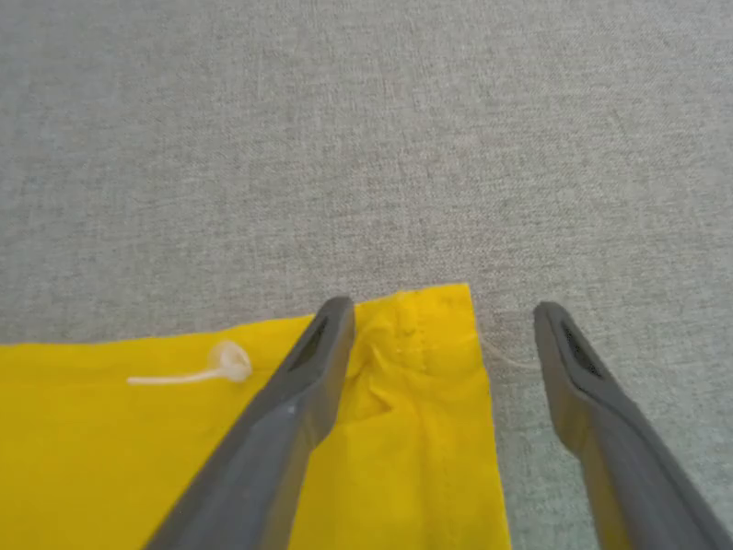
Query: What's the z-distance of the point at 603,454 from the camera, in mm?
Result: 67 millimeters.
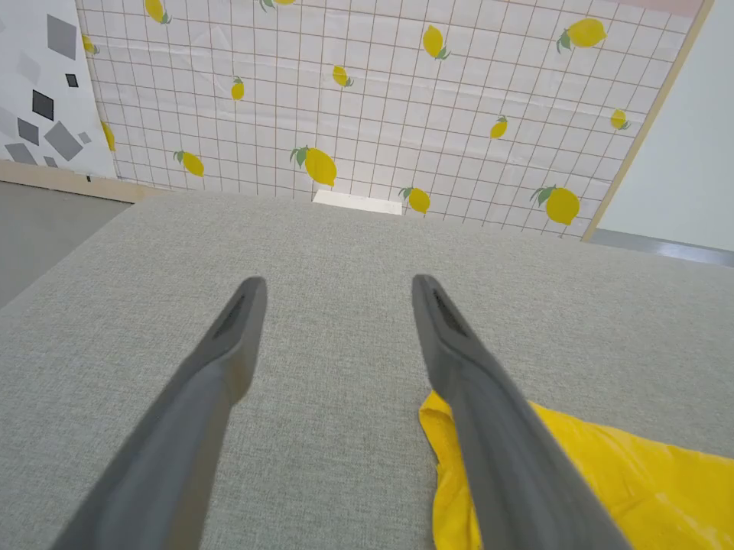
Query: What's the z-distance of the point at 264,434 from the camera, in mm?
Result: 198 millimeters.
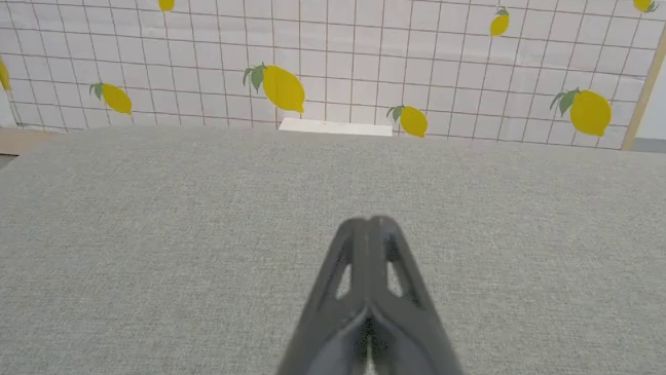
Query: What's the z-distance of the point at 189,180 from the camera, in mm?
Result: 384 millimeters.
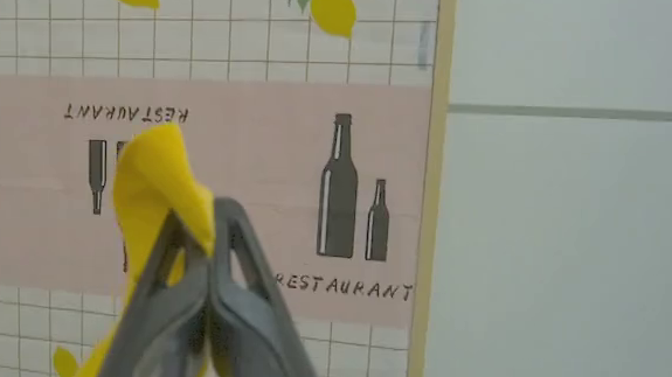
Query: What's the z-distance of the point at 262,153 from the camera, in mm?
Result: 734 millimeters.
